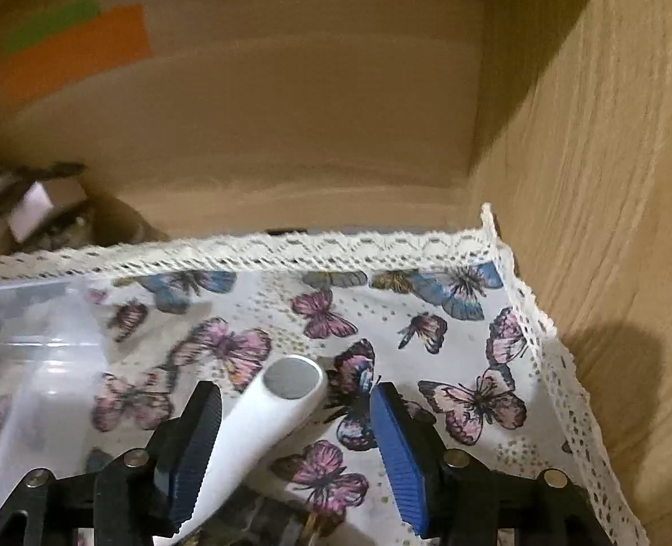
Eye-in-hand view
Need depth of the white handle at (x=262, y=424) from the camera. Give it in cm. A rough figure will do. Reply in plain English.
The white handle at (x=262, y=424) has a depth from the camera of 16 cm.
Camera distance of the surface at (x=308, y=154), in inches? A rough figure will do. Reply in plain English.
Seen from the camera, the surface at (x=308, y=154) lies at a depth of 13 in.
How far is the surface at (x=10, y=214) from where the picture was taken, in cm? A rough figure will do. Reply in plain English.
The range from the camera to the surface at (x=10, y=214) is 25 cm.
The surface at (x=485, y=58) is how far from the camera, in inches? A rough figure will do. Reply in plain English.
The surface at (x=485, y=58) appears at a camera distance of 11 in.
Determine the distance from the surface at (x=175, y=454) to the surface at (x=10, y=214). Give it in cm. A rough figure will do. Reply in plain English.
The surface at (x=10, y=214) lies at a distance from the surface at (x=175, y=454) of about 37 cm.
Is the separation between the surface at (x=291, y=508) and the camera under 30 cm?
Yes.
